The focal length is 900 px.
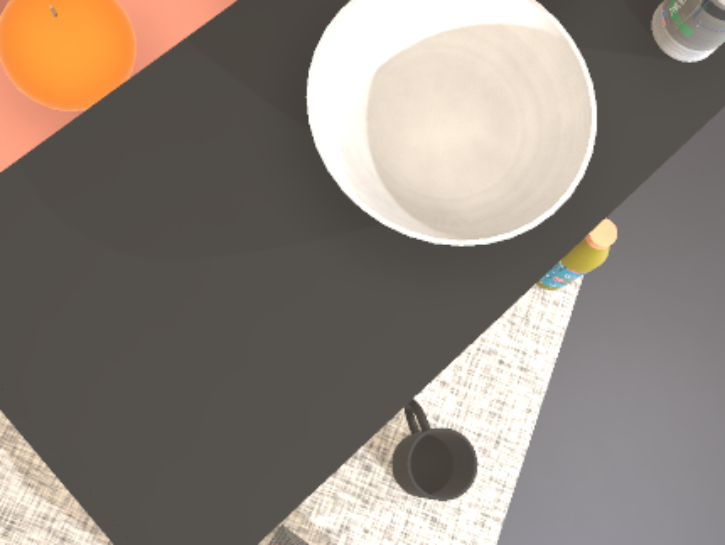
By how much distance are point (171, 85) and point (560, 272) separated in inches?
23.70

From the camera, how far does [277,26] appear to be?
513 mm

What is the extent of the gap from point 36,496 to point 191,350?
0.582 m

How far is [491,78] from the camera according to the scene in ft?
1.698

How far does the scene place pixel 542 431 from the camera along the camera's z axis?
76.54 inches

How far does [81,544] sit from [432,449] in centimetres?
38.6

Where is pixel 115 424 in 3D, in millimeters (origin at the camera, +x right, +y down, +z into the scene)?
(-124, 76, 457)

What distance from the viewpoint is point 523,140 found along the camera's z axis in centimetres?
51.0

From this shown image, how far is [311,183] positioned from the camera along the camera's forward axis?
0.495 metres

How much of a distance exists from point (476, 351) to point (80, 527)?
1.546ft

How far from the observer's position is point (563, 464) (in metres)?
1.934

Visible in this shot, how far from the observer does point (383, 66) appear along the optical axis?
50.9cm

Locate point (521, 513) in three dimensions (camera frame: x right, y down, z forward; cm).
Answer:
(33.7, 51.0, 190.2)

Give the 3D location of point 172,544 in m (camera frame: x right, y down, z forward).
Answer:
(-0.093, 0.134, 0.448)

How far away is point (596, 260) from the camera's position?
3.097ft

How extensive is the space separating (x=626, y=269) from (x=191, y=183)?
5.607 ft

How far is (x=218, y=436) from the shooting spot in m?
0.461
